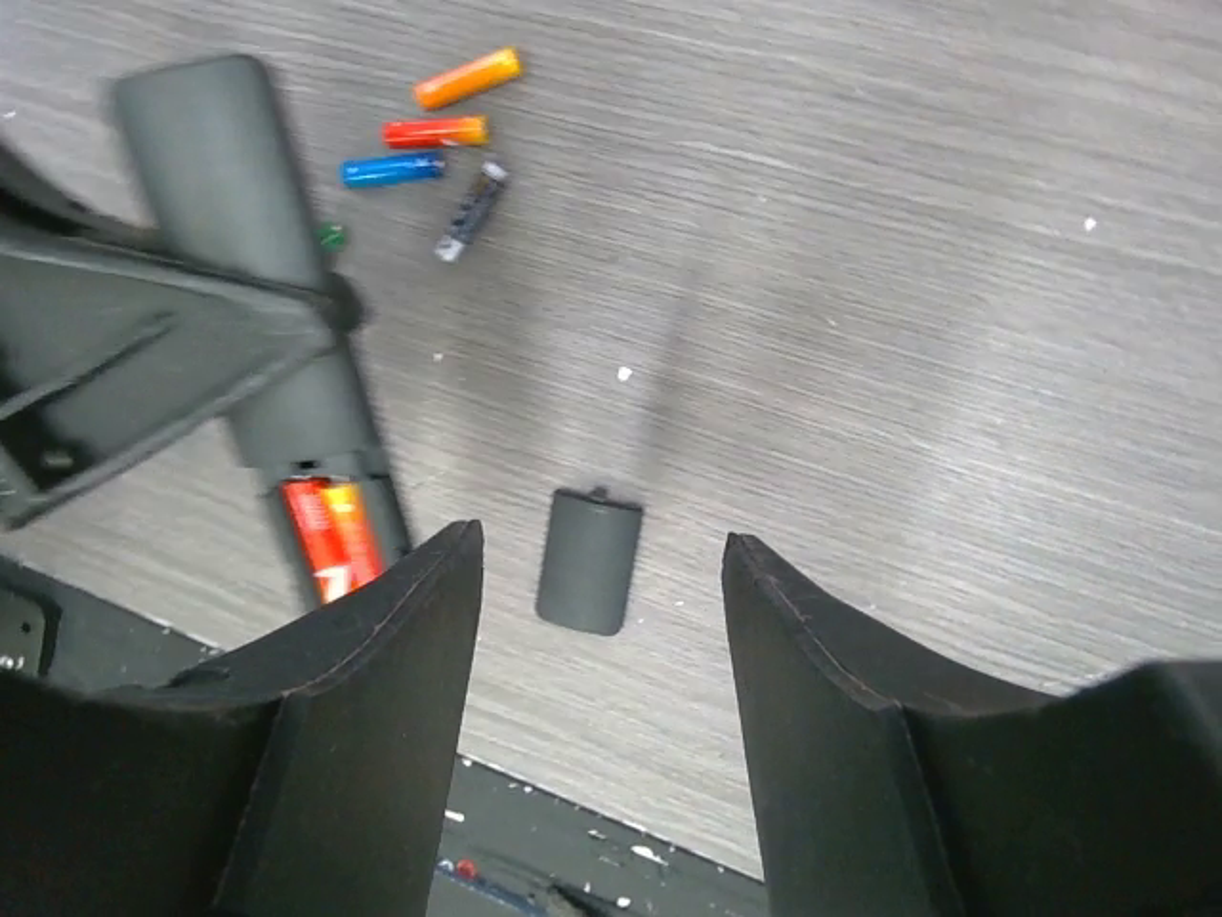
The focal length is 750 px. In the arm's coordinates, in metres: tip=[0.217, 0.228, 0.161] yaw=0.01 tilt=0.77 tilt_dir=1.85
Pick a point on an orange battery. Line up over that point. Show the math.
Orange battery: pixel (493, 67)
Going straight down, the gripper lands at: (702, 452)
Gap right in the image ≈ -0.082 m
Gap up in the image ≈ 0.146 m
Image right, in the arm's axes = (cos(yaw), sin(yaw)) = (cos(0.01), sin(0.01)) = (1.000, 0.010)
Image up, in the arm's axes = (-sin(yaw), cos(yaw)) = (-0.010, 1.000)
Move = gap right × image right + gap up × image up = -0.082 × (1.000, 0.010) + 0.146 × (-0.010, 1.000) = (-0.083, 0.145) m
Goal = tip + move = (0.217, 0.228) + (-0.083, 0.145) = (0.134, 0.373) m
Distance to move = √((-0.083)² + 0.145²) = 0.167 m
Lined up to begin with (within 0.02 m)? 0.167 ≥ 0.02, so no
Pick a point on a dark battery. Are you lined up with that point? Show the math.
Dark battery: pixel (472, 214)
Going straight down, the gripper lands at: (702, 452)
Gap right in the image ≈ -0.092 m
Gap up in the image ≈ 0.093 m
Image right, in the arm's axes = (cos(yaw), sin(yaw)) = (cos(0.01), sin(0.01)) = (1.000, 0.010)
Image up, in the arm's axes = (-sin(yaw), cos(yaw)) = (-0.010, 1.000)
Move = gap right × image right + gap up × image up = -0.092 × (1.000, 0.010) + 0.093 × (-0.010, 1.000) = (-0.093, 0.092) m
Goal = tip + move = (0.217, 0.228) + (-0.093, 0.092) = (0.124, 0.320) m
Distance to move = √((-0.093)² + 0.092²) = 0.131 m
Lined up (within 0.02 m)? 0.131 ≥ 0.02, so no
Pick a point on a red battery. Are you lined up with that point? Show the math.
Red battery: pixel (316, 526)
Going straight down, the gripper lands at: (702, 452)
Gap right in the image ≈ -0.088 m
Gap up in the image ≈ -0.008 m
Image right, in the arm's axes = (cos(yaw), sin(yaw)) = (cos(0.01), sin(0.01)) = (1.000, 0.010)
Image up, in the arm's axes = (-sin(yaw), cos(yaw)) = (-0.010, 1.000)
Move = gap right × image right + gap up × image up = -0.088 × (1.000, 0.010) + (-0.008) × (-0.010, 1.000) = (-0.088, -0.009) m
Goal = tip + move = (0.217, 0.228) + (-0.088, -0.009) = (0.129, 0.219) m
Distance to move = √((-0.088)² + (-0.009)²) = 0.088 m
Lined up (within 0.02 m)? 0.088 ≥ 0.02, so no
